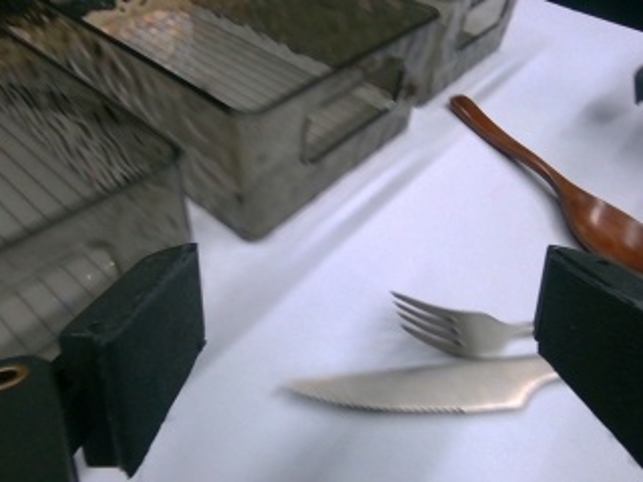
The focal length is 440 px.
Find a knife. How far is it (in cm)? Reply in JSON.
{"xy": [477, 386], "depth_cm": 17.5}
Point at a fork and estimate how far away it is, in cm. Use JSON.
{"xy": [465, 334], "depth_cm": 19.1}
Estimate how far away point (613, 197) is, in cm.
26.6
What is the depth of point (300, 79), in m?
0.326
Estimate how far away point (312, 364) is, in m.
0.180
